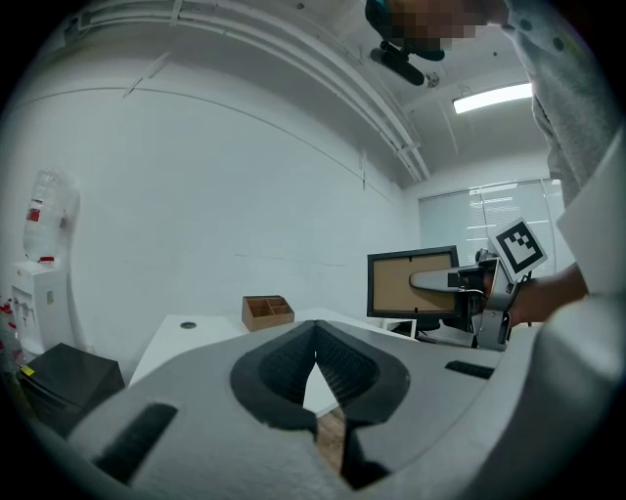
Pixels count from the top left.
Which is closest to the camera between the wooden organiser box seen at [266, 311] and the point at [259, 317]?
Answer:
the point at [259, 317]
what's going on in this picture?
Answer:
a fisheye view from a gripper shows a white room where a person stands by a desk near a dark-edged frame held by another gripper-like device.
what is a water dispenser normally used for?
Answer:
serving drinking water
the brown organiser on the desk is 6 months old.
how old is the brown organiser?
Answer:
the brown organiser is 6 months old.
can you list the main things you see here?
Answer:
gripper, desk, organiser, frame, marker, water dispenser, person
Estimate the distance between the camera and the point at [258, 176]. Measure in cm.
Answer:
95.6 cm
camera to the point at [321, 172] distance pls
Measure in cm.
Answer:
132.1 cm
